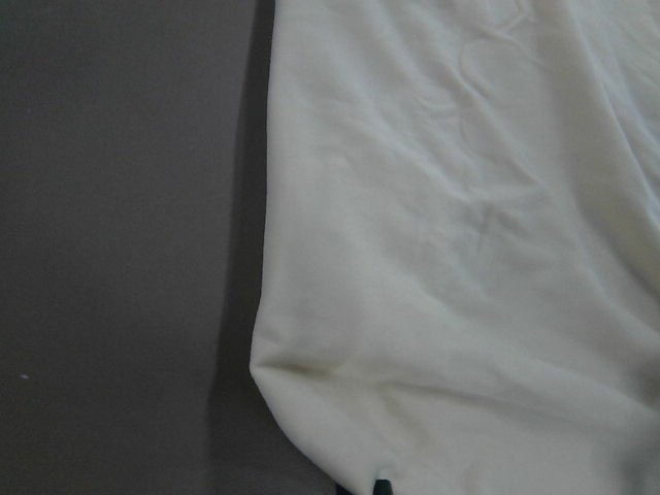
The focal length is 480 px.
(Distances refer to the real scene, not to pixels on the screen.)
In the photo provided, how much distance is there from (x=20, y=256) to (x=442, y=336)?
6.37 inches

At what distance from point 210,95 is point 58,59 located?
0.187 ft

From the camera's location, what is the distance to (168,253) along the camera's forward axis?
0.182 meters

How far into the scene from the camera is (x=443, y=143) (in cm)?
22.1

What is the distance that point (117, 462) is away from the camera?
0.543 feet

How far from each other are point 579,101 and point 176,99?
0.198 metres

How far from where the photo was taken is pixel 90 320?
170mm

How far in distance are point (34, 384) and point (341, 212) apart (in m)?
0.127

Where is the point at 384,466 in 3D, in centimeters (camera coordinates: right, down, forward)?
(2.0, 8.2, 18.1)

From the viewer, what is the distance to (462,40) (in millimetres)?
234

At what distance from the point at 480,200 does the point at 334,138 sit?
74mm

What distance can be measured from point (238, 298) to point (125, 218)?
52 millimetres

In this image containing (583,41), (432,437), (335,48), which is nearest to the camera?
(432,437)

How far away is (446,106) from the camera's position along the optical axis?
0.225 meters

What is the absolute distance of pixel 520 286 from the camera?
22.2cm

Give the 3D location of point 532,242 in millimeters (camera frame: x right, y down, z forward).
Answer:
(96, -4, 227)

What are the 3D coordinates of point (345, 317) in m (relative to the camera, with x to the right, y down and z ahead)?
(0.006, 0.026, 0.184)

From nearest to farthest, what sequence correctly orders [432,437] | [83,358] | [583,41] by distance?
[83,358] < [432,437] < [583,41]

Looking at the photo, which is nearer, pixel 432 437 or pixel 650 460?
pixel 432 437

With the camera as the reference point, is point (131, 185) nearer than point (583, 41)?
Yes

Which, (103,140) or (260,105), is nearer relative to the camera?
(103,140)

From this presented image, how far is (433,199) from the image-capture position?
0.215 m

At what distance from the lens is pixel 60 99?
179 millimetres
